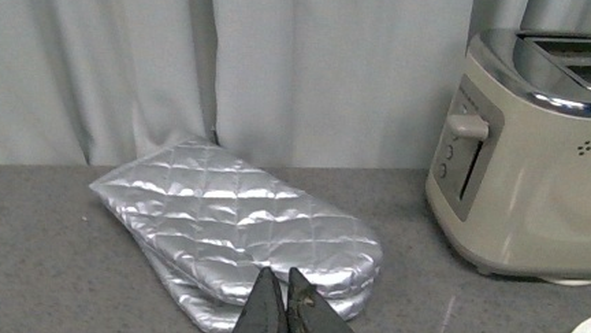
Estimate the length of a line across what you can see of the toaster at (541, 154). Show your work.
Real span ≈ 22.0 cm
Opposite edges: (541, 33), (541, 277)
Apparent span = 277 - 33 = 244 px
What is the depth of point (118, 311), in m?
0.459
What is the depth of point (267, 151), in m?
0.634
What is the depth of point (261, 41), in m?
0.545
